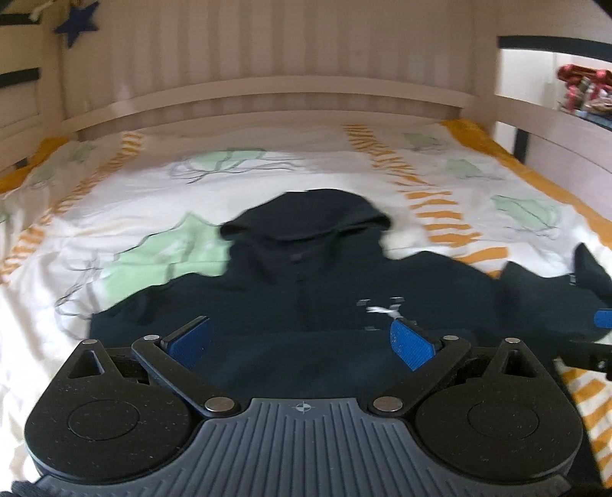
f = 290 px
Where along the depth axis is the spot at pixel <406, 435>, counting from the camera?
0.049 m

Where along the depth axis is the spot at pixel <162, 328>, counting from the camera?
0.256 m

Where along the depth axis is the spot at pixel <147, 43>, counting from the camera?
0.752 m

Where along the depth axis is the spot at pixel <82, 261>, counting from the camera?
0.357 m

